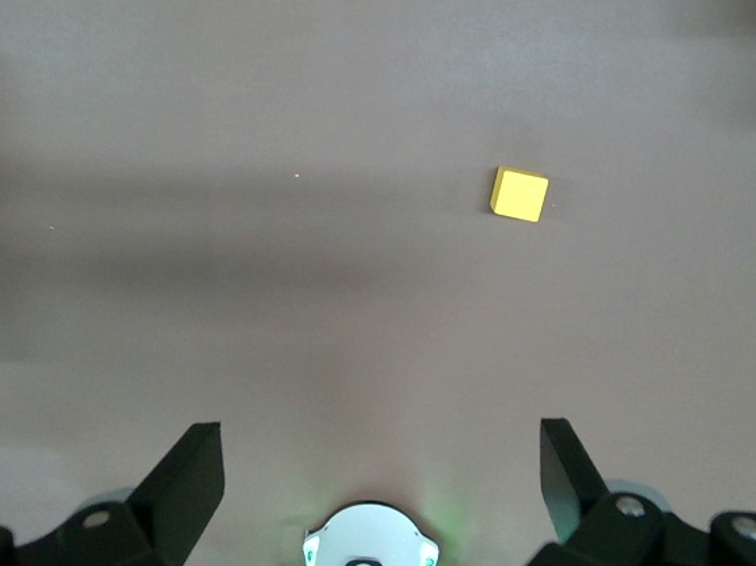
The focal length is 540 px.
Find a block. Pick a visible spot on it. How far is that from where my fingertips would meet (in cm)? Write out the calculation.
Where the fingertips would meet: at (382, 430), depth ≈ 16.4 cm
Block: at (522, 194), depth ≈ 59.0 cm
Ahead = object depth − fingertip depth = 59.0 − 16.4 = 42.6 cm
Right of the fingertips ≈ 12.5 cm
Down from the fingertips ≈ -10.3 cm
Straight-line distance = √(ahead² + right² + down²) = √(42.6² + 12.5² + (-10.3)²) = 45.6 cm
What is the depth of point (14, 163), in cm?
64.7
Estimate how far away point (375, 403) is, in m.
0.710
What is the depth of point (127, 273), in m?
0.677
